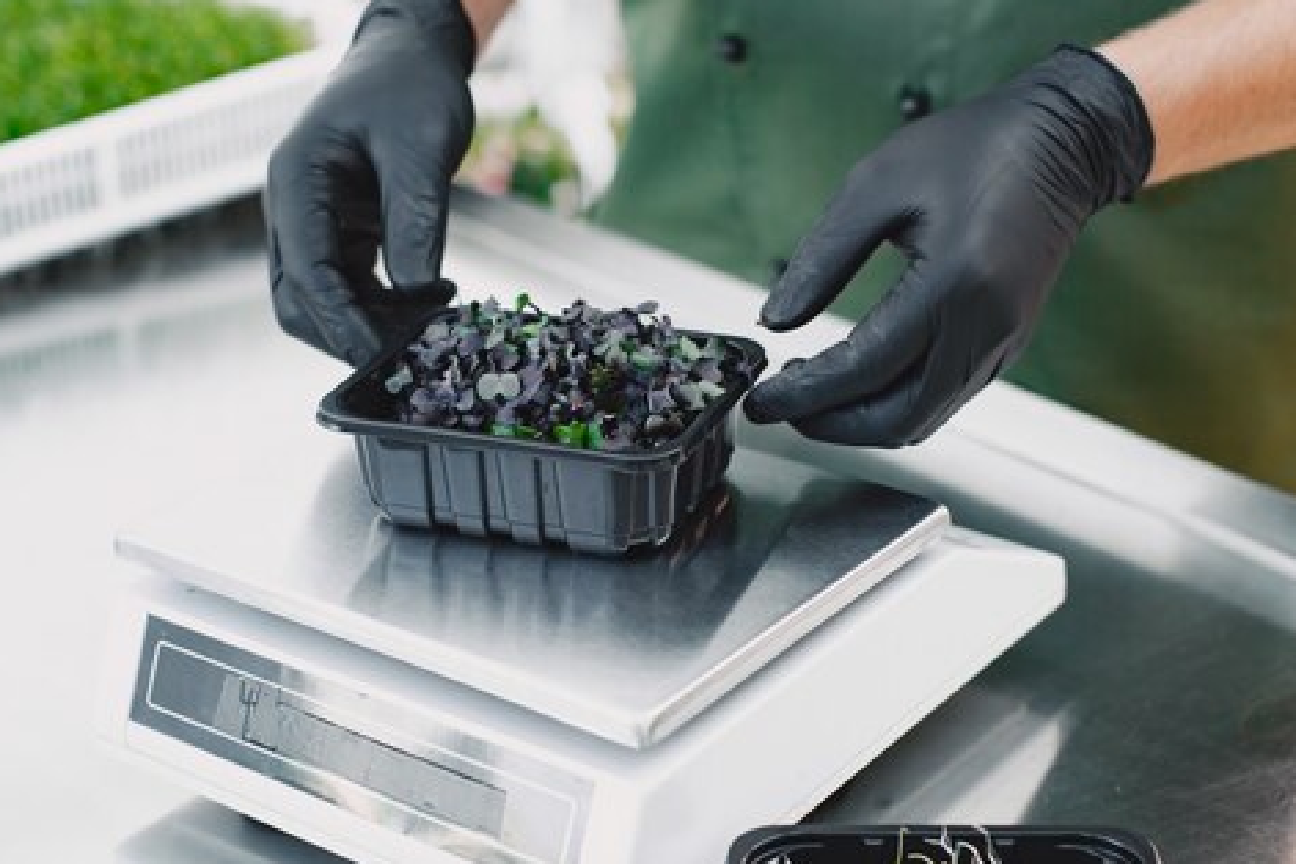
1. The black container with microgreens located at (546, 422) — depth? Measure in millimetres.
1020
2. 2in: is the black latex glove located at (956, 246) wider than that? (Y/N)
Y
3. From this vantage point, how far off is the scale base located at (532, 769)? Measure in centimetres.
95.3
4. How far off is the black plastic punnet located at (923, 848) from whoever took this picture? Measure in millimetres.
925
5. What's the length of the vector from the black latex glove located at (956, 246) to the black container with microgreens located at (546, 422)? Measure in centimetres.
17.0
